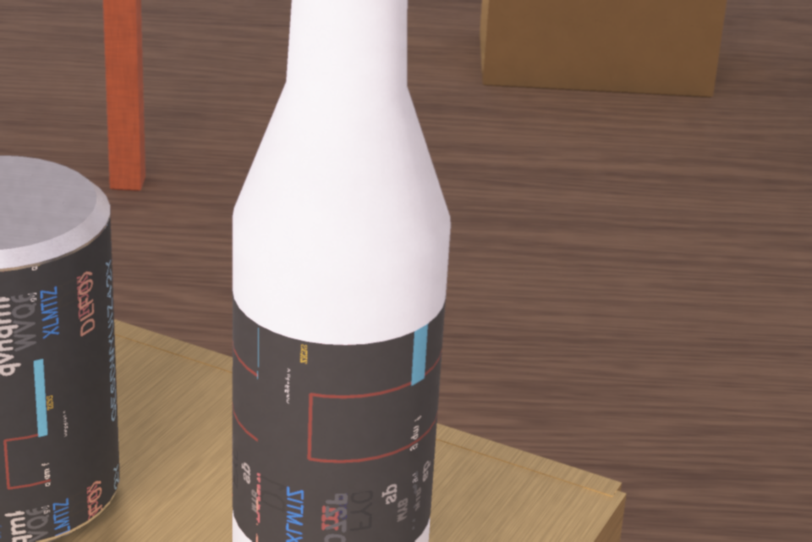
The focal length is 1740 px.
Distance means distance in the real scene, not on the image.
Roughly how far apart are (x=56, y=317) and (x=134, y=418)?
0.11 meters

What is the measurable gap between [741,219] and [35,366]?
227.2 cm

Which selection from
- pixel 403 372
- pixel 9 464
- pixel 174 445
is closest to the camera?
pixel 403 372

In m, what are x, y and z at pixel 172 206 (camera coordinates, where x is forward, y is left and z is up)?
(2.653, 0.356, 0.099)

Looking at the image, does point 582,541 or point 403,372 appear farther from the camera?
point 582,541

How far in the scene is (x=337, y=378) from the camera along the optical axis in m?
0.47

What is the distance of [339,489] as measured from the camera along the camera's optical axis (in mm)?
487

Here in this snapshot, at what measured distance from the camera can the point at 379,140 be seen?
0.45m

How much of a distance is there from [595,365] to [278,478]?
1.84 m

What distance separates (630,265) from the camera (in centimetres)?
255.8

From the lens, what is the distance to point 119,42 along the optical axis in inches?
101.22

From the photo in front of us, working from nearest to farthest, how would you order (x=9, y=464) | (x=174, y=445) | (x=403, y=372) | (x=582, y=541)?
(x=403, y=372)
(x=9, y=464)
(x=582, y=541)
(x=174, y=445)

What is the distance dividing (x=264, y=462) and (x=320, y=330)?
5.1 centimetres

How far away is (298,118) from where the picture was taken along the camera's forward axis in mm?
452

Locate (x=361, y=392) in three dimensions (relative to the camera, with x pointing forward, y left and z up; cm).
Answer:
(47.3, 1.2, -3.3)

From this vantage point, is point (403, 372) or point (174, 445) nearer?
point (403, 372)

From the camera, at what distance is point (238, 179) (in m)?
2.74

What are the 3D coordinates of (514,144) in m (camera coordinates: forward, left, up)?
(2.915, -0.182, 0.212)

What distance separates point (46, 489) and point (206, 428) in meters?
0.09

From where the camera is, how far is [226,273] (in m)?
2.48

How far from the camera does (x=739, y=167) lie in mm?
2879

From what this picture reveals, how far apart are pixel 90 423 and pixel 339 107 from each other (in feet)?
0.54

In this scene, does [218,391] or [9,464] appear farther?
[218,391]
